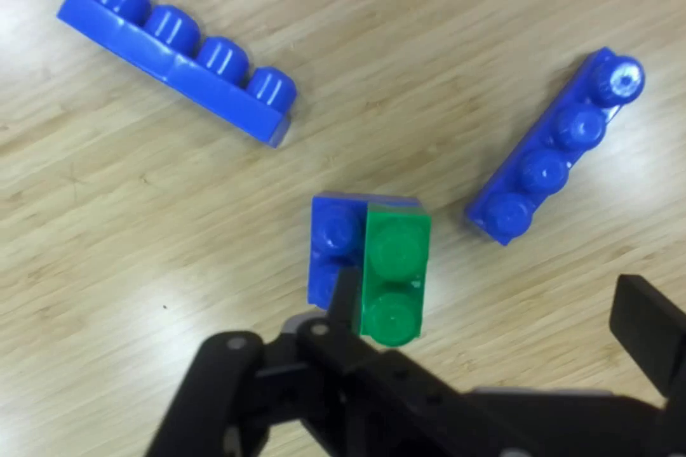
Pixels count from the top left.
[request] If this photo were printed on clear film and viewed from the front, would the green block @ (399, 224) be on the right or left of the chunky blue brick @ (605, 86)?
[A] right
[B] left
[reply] B
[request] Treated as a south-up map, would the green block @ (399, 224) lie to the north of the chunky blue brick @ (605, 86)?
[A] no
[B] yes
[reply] B
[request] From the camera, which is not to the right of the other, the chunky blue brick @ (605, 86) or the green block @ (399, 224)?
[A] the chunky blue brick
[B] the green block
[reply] B
